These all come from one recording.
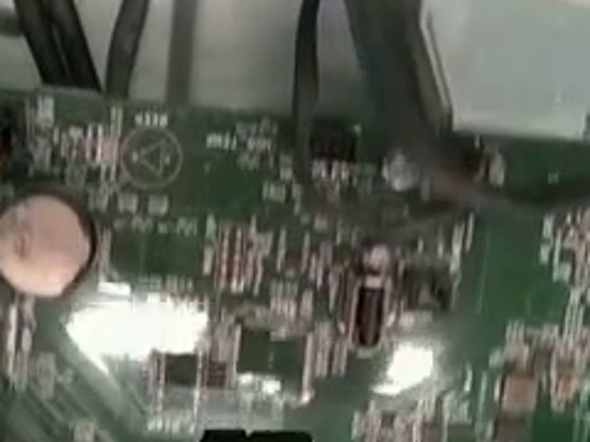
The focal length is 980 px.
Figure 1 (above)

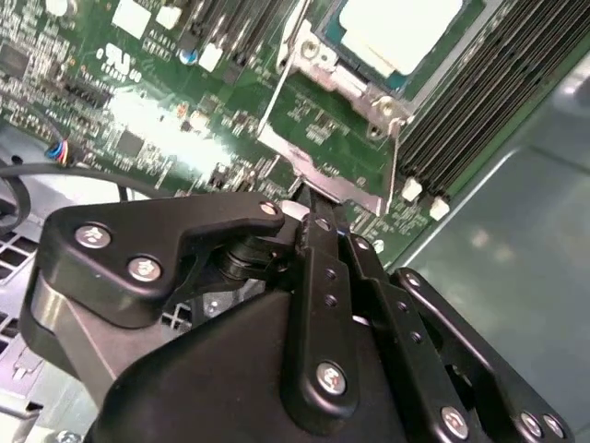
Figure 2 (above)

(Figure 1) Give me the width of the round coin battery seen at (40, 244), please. 0.9 inches
